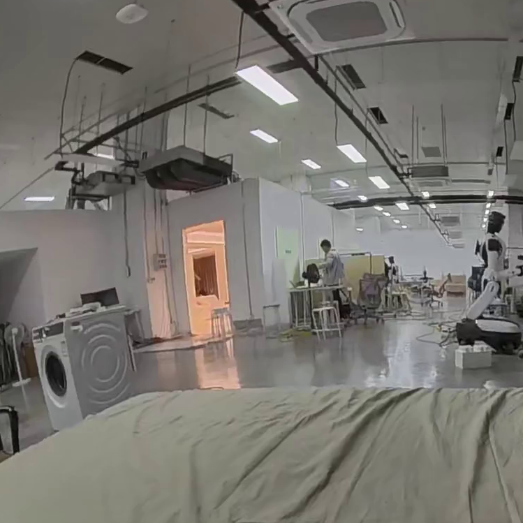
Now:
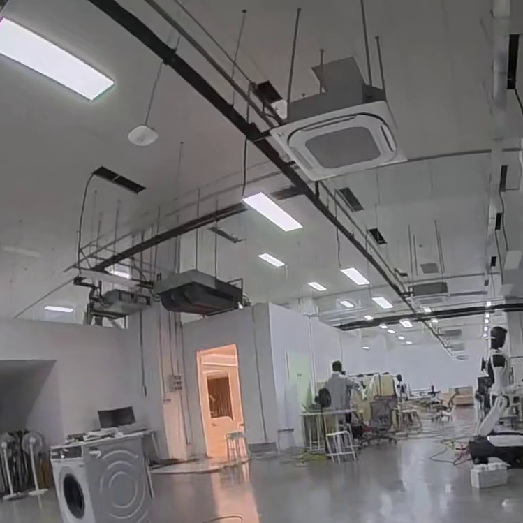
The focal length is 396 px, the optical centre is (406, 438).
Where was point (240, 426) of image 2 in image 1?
[225, 304]
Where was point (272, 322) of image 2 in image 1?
[262, 198]
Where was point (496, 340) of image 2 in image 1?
[493, 224]
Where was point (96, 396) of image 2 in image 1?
[78, 280]
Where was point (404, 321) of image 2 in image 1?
[401, 204]
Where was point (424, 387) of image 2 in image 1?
[417, 272]
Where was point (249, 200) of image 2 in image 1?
[243, 72]
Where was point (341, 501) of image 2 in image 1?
[324, 375]
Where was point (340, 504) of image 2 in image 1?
[323, 378]
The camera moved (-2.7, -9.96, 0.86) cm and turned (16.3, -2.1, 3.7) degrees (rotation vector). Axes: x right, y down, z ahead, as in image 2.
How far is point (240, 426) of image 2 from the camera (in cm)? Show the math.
Same point in image 1: (225, 304)
Lens distortion: too large to triangulate
Depth by eye ≈ 760.2 cm
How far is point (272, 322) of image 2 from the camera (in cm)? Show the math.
Same point in image 1: (262, 198)
Lens distortion: too large to triangulate
Depth by eye ≈ 728.1 cm
